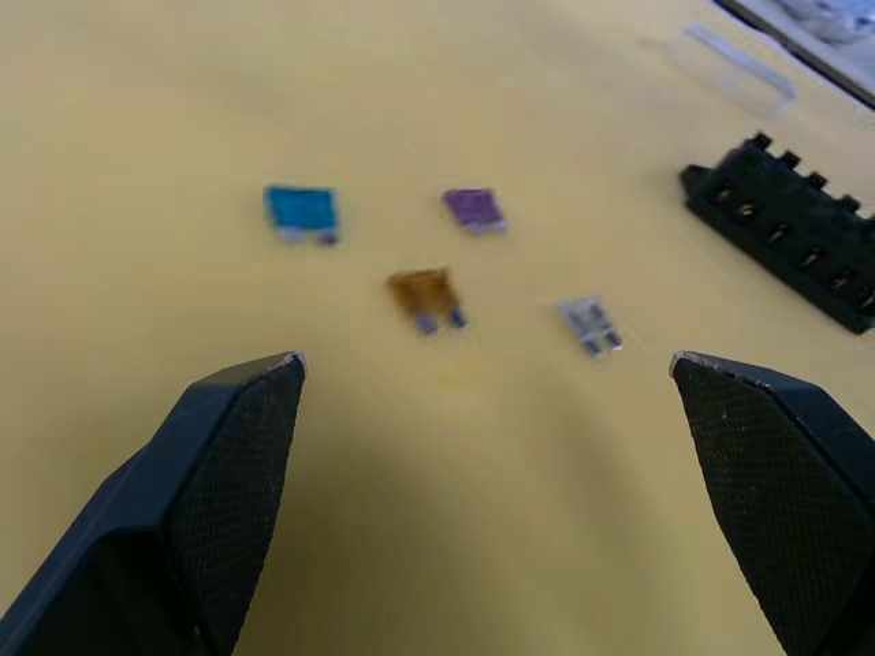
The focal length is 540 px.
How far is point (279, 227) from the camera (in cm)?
15.3
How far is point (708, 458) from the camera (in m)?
0.09
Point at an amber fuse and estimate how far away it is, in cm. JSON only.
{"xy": [425, 291], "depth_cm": 15.5}
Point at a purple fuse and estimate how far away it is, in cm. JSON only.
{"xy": [475, 209], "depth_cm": 19.0}
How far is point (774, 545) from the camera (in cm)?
7.2
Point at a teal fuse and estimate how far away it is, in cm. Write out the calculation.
Position in the image: (302, 209)
Edge pixels: (267, 215), (337, 215)
Apparent size = 337 − 267 = 70 px
True size ≈ 2.0 cm
Distance = focal length × true size / apparent size = 540 × 2.0 / 70 = 15.4 cm
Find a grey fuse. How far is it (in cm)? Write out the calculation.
Position in the image: (589, 323)
Edge pixels: (577, 300), (604, 350)
Apparent size = √((604 − 577)² + (350 − 300)²) = 57 px
True size ≈ 1.8 cm
Distance = focal length × true size / apparent size = 540 × 1.8 / 57 = 17.1 cm
